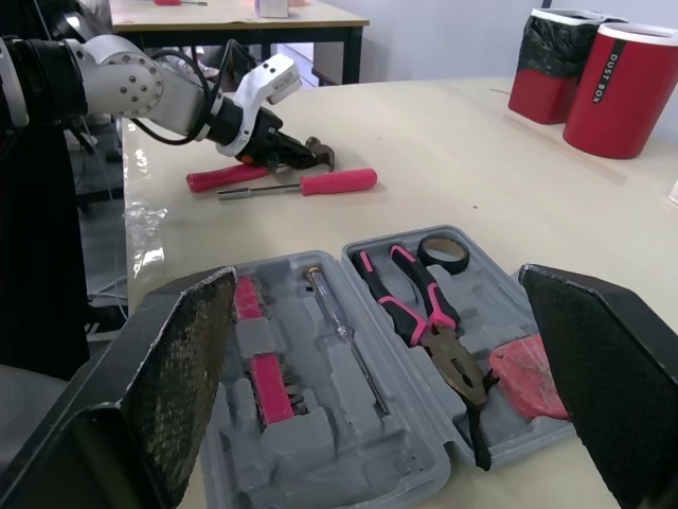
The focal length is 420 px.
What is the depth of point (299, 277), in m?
0.327
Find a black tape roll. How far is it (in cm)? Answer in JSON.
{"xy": [434, 243], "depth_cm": 36.5}
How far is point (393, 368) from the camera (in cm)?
25.1
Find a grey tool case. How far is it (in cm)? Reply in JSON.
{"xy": [340, 455], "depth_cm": 22.1}
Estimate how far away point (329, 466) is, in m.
0.218
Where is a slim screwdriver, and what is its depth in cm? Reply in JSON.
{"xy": [350, 180], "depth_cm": 45.3}
